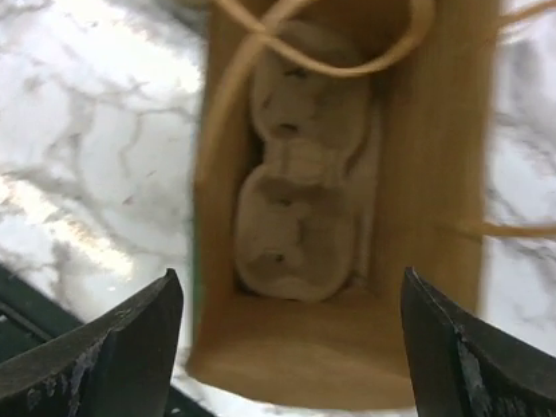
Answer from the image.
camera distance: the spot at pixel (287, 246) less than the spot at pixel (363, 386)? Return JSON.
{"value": false}

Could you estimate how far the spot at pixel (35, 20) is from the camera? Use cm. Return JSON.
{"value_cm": 46.7}

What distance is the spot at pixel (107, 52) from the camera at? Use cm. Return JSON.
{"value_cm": 46.7}

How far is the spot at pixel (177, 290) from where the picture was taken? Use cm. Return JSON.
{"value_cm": 14.5}

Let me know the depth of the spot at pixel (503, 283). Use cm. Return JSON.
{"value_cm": 46.2}

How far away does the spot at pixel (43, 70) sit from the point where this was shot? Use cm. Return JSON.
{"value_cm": 46.7}

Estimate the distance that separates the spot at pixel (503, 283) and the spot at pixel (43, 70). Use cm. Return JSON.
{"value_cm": 44.7}

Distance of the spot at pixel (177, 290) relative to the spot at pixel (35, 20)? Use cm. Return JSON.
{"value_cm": 41.3}

